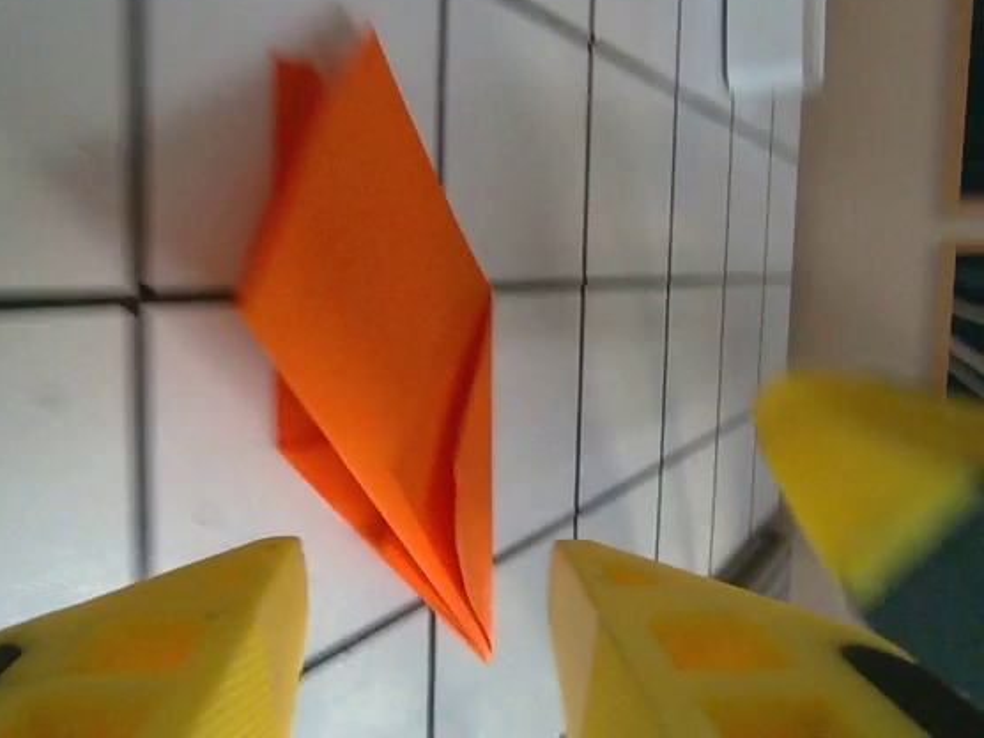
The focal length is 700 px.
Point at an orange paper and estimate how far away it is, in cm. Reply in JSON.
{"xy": [365, 287], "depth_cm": 18.8}
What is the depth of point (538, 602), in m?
0.284
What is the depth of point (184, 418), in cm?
15.3
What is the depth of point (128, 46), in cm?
13.8
